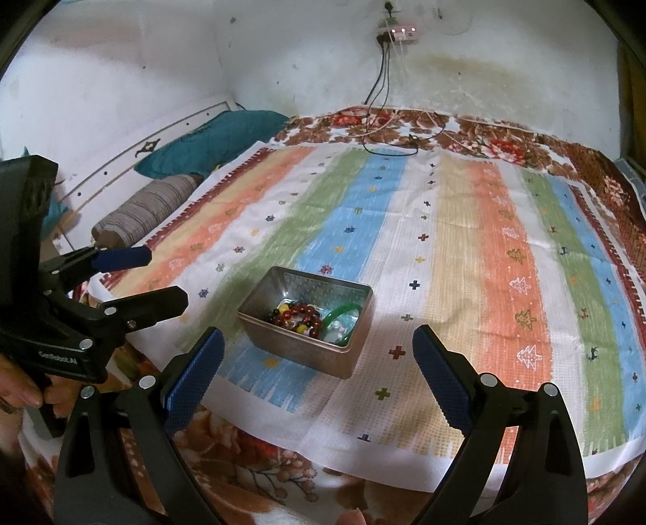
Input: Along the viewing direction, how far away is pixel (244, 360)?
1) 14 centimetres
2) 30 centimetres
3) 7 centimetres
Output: 2)
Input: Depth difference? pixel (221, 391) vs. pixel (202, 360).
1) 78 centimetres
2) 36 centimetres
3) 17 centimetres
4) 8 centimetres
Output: 3)
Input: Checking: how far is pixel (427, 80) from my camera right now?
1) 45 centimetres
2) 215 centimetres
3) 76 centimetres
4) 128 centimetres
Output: 3)
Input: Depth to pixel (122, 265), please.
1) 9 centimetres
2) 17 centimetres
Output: 2)
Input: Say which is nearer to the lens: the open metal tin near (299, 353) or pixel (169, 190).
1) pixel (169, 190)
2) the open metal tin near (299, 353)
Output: 2)
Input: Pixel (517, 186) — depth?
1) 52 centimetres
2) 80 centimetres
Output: 1)
